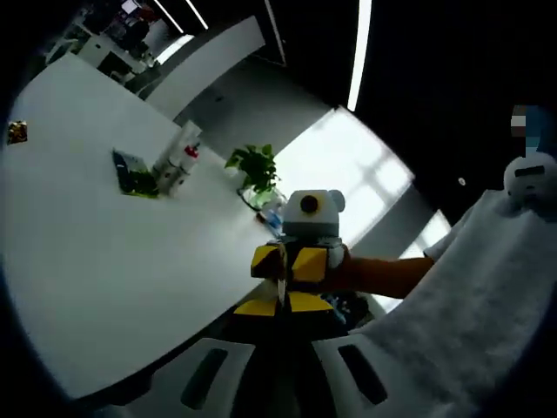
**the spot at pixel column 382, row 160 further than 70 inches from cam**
Yep

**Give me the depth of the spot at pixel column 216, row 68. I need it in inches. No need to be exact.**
About 85 inches

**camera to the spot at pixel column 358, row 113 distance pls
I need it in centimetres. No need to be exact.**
About 261 centimetres

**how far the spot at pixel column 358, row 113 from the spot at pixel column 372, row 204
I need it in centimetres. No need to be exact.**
About 153 centimetres

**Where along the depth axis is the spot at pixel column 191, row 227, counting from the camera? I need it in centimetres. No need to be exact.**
About 43 centimetres

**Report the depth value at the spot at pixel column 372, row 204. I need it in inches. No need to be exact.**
About 97 inches

